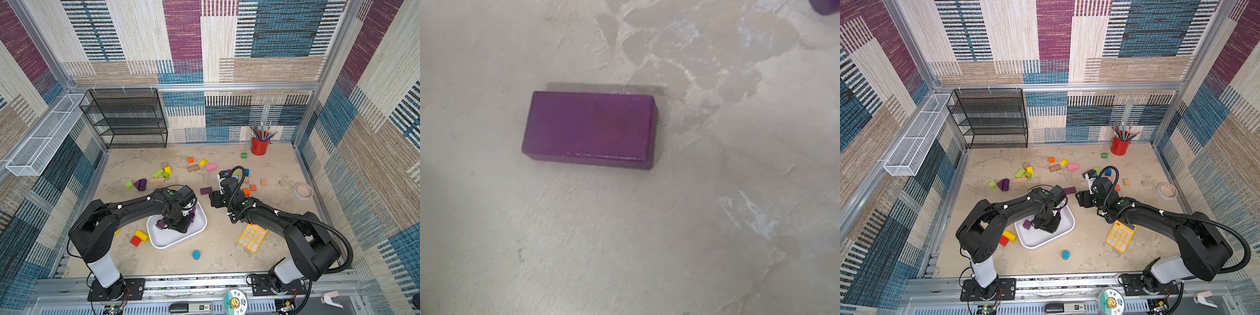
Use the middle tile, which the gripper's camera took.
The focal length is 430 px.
Question: what depth is the purple oblong brick @ (591,130) at
Give it in cm. Just the number.
Answer: 19.2

Question: How about the purple oblong brick @ (591,130), does it exceed 7 centimetres across? True or false?
Answer: False

Question: Along its longest axis, how long is the purple oblong brick @ (591,130) in cm? Just the number.
Answer: 6.0

